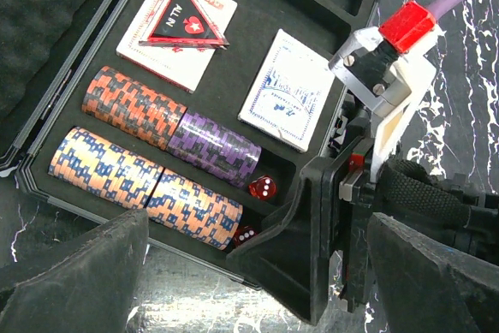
### How far does the camera sit from the red triangle? Reply in plain English.
Looks like 289 millimetres.

### Would you mind estimating how wide the blue deck is? Reply in plain English.
Somewhere near 66 millimetres.

### Tell me the distance from the camera to the blue deck. Reply in plain English.
Its depth is about 323 millimetres.

